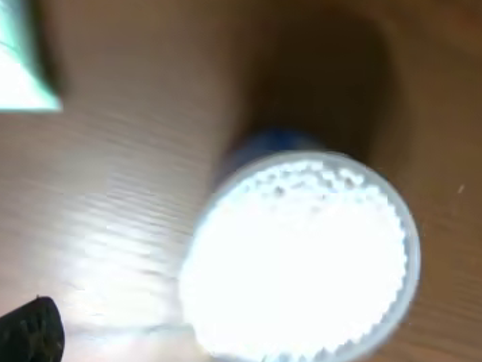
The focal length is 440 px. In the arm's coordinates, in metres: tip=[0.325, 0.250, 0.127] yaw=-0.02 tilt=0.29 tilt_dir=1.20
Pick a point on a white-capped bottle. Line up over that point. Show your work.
White-capped bottle: pixel (300, 265)
Spot straight below the gripper: (260, 253)
Error right in the picture ≈ 0.013 m
Error up in the picture ≈ -0.004 m
Picture right, in the arm's axes = (cos(yaw), sin(yaw)) = (cos(-0.02), sin(-0.02)) = (1.000, -0.020)
Picture up, in the arm's axes = (-sin(yaw), cos(yaw)) = (0.020, 1.000)
Move = error right × picture right + error up × picture up = 0.013 × (1.000, -0.020) + (-0.004) × (0.020, 1.000) = (0.013, -0.004) m
Target = tip + move = (0.325, 0.250) + (0.013, -0.004) = (0.338, 0.246) m
Distance to move = √(0.013² + (-0.004)²) = 0.014 m
Lined up before moving (within 0.02 m)? 0.014 < 0.02, so yes
